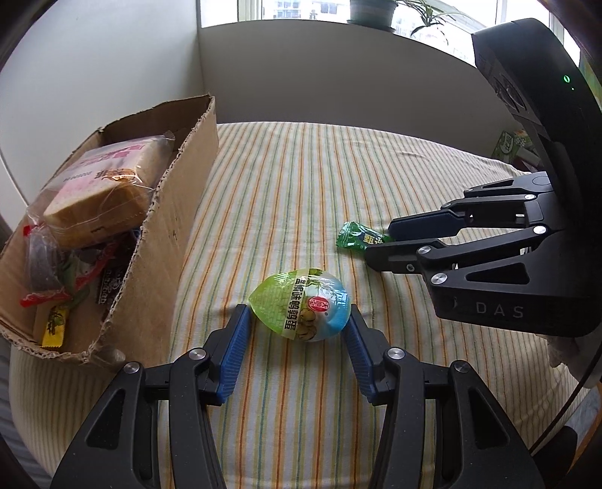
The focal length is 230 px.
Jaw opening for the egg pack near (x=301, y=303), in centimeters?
4.6 cm
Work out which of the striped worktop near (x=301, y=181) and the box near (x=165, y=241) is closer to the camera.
the box
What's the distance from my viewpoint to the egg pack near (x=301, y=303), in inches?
4.2 in
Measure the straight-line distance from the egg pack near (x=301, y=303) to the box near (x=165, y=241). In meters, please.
0.074 m
